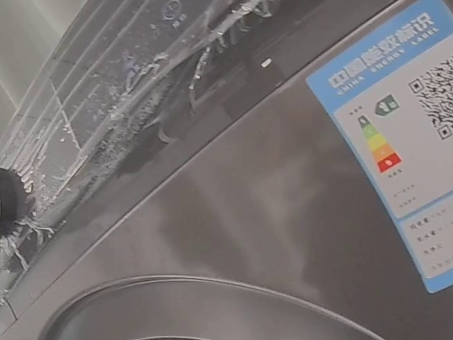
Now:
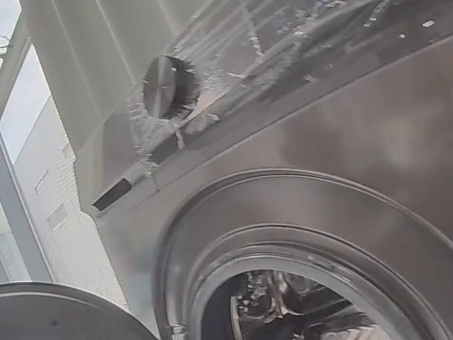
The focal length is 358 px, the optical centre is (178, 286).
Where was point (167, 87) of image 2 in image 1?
out of view
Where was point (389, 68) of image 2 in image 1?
[230, 132]
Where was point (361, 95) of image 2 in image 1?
[204, 172]
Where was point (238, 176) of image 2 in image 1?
[92, 292]
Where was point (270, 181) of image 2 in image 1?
[128, 293]
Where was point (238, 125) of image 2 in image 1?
[77, 234]
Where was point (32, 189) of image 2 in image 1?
out of view
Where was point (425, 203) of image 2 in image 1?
[312, 284]
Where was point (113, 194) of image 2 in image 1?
out of view
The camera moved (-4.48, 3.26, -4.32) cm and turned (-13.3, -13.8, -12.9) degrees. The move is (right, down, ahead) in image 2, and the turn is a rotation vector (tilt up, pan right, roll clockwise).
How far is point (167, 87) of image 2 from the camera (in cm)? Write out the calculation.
In image 1: out of view, so can't triangulate
Estimated depth: about 29.5 cm
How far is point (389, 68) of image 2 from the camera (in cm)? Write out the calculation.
In image 1: (230, 132)
Lens distortion: too large to triangulate
Estimated depth: about 17.2 cm
